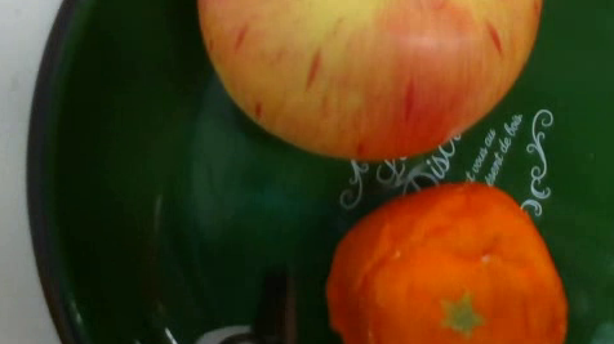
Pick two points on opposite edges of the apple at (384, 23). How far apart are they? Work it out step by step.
True size ≈ 7.7 cm
Edges: (200, 23), (538, 23)
Apparent size = 538 - 200 = 338 px
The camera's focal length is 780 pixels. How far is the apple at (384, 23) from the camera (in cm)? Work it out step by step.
Distance = focal length * true size / apparent size = 780 * 7.7 / 338 = 17.8 cm
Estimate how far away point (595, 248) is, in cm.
23.2
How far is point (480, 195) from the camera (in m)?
0.19
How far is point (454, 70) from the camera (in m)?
0.17
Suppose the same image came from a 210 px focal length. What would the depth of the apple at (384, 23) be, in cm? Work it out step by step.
Distance = focal length * true size / apparent size = 210 * 7.7 / 338 = 4.8 cm
